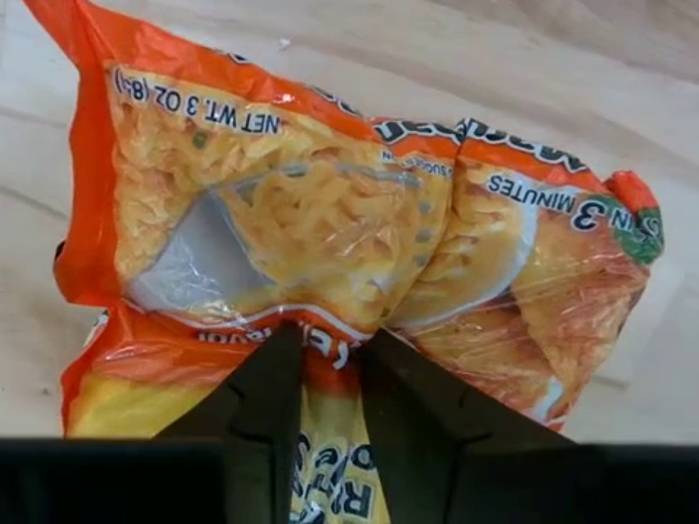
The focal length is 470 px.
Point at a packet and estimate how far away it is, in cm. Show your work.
Pixel: (513, 310)
Edge pixels: (439, 245), (627, 312)
Span in pixels = √((627 - 439)² + (312 - 245)²) = 200 px
Real span ≈ 4.3 cm
Distance from the camera = focal length · real span / span in pixels = 470 · 4.3 / 200 = 10.1 cm
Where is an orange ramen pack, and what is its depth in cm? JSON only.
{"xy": [274, 208], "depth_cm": 9.4}
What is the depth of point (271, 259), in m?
0.10
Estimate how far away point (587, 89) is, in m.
0.11
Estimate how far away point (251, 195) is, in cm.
9.5
